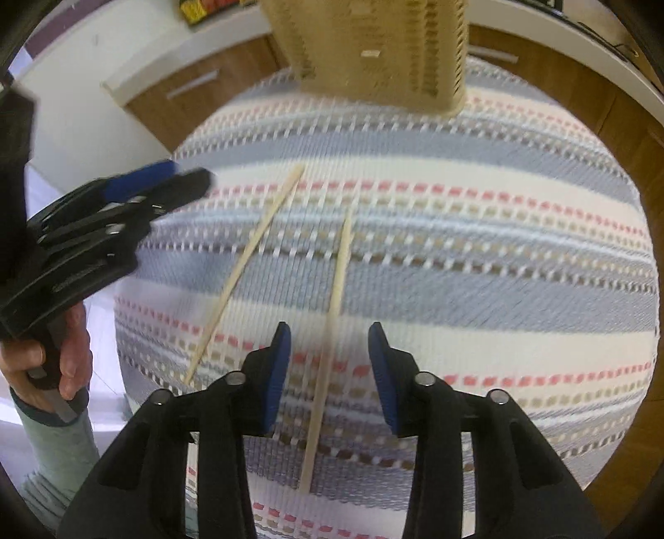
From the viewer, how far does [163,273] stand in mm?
206

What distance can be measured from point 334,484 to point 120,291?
29.1 centimetres

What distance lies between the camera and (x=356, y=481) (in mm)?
117

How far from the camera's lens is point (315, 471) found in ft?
0.41

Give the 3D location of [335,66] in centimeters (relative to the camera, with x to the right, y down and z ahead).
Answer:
(0.4, -19.4, 18.8)

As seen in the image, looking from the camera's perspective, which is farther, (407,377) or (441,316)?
(441,316)

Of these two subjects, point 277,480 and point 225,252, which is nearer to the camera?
point 277,480

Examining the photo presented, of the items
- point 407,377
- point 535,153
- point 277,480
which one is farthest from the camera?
point 535,153

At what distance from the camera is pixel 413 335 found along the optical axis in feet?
0.46

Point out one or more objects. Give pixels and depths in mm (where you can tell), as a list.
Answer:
- tan slotted utensil holder [382,45]
- striped placemat [477,257]: 144 mm

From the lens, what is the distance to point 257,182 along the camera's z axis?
20.9 cm

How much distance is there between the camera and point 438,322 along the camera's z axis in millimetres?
138

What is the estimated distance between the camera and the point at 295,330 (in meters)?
0.16

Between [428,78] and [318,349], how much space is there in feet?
0.74

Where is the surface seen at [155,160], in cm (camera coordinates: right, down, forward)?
(-45.9, -28.4, 50.2)

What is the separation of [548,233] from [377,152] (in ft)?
0.49

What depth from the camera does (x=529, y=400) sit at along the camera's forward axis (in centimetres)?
10.6

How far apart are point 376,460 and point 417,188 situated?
0.599 ft
